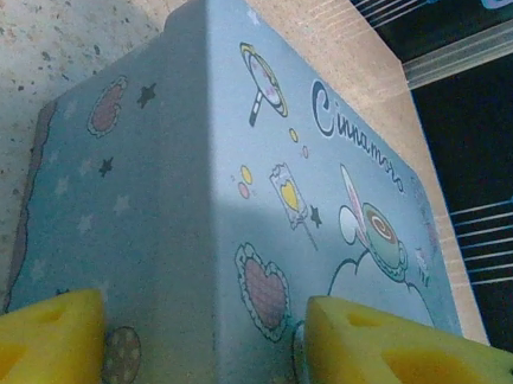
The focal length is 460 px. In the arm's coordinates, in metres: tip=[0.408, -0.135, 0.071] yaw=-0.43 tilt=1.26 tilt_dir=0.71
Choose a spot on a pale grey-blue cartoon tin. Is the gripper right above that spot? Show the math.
Pale grey-blue cartoon tin: pixel (211, 164)
Where the gripper would land: (205, 319)
Gap right in the picture: about -0.014 m
Gap up in the picture: about 0.026 m
Picture right, in the arm's axes = (cos(yaw), sin(yaw)) = (cos(-0.43), sin(-0.43)) = (0.909, -0.417)
Picture up, in the arm's axes = (-sin(yaw), cos(yaw)) = (0.417, 0.909)
Move = gap right * picture right + gap up * picture up = -0.014 * (0.909, -0.417) + 0.026 * (0.417, 0.909) = (-0.002, 0.029) m
New position = tip + move = (0.408, -0.135) + (-0.002, 0.029) = (0.406, -0.106) m
Distance to move = sqrt((-0.002)^2 + 0.029^2) = 0.029 m
Lined up (within 0.02 m)? 0.029 >= 0.02, so no
